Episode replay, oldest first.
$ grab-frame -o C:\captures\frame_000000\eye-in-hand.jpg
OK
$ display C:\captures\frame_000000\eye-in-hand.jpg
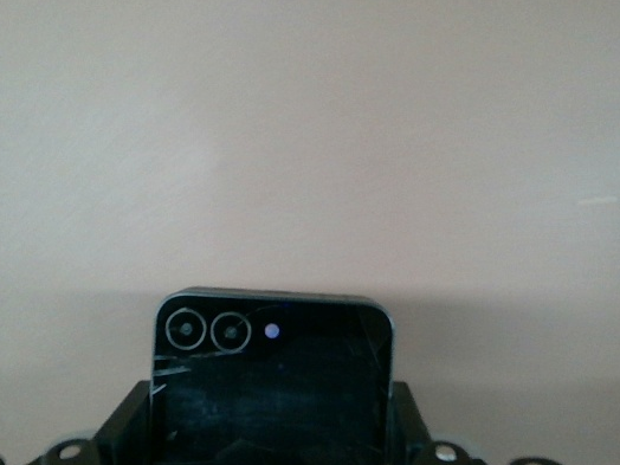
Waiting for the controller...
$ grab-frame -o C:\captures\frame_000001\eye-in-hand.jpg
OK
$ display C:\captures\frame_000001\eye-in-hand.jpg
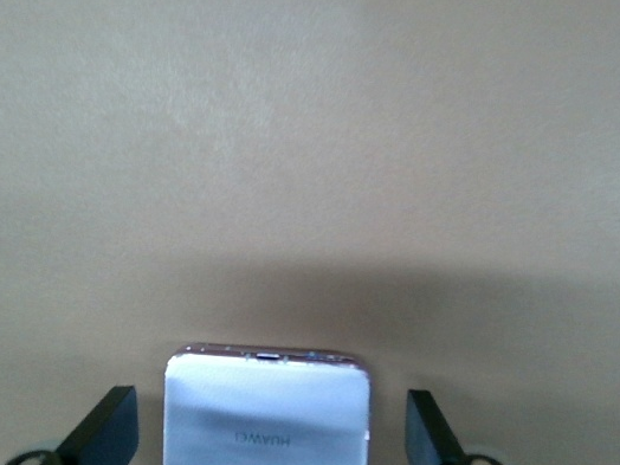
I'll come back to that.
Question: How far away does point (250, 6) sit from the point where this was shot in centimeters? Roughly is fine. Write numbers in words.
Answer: Seventeen centimetres

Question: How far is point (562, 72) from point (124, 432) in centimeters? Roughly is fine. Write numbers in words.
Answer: Twenty centimetres

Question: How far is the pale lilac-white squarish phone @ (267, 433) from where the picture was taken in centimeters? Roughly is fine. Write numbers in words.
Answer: Sixteen centimetres

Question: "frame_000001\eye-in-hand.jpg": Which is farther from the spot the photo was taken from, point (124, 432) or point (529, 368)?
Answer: Point (529, 368)

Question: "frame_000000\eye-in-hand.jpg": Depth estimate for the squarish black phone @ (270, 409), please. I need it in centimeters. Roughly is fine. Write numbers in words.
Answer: Fourteen centimetres

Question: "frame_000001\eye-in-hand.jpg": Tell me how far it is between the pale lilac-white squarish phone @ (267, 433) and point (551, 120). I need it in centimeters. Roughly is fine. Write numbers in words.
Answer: Sixteen centimetres

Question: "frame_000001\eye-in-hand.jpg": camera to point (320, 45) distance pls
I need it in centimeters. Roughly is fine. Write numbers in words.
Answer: Seventeen centimetres

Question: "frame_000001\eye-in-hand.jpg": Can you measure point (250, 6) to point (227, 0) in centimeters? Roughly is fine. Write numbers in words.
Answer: One centimetre

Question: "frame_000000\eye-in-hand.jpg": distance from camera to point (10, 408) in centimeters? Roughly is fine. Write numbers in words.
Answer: Twenty-two centimetres

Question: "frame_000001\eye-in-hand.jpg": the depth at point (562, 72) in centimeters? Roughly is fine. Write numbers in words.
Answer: Seventeen centimetres

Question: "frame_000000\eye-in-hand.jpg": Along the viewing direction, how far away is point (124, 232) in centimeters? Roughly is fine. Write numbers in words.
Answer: Twenty-two centimetres

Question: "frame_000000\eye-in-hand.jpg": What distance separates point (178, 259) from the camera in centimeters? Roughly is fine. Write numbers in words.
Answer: Twenty-three centimetres

